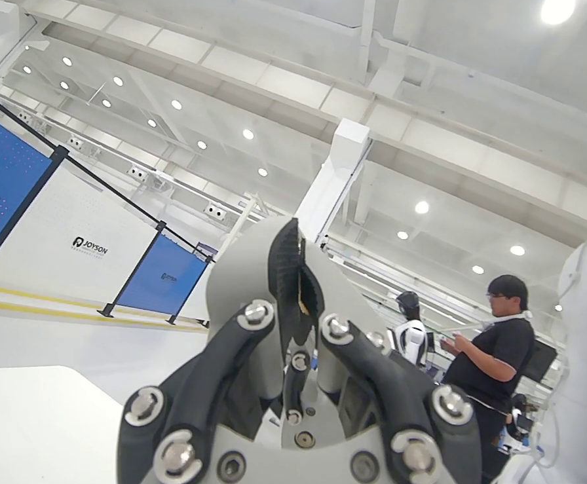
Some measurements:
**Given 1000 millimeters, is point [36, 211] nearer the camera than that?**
no

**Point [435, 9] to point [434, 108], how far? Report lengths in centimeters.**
about 114.1 centimeters

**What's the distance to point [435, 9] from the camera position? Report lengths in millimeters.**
about 2688 millimeters

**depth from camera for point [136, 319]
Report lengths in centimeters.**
about 382.1 centimeters

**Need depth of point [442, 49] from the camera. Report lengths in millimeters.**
about 2974 millimeters

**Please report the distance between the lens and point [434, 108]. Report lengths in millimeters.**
about 3632 millimeters

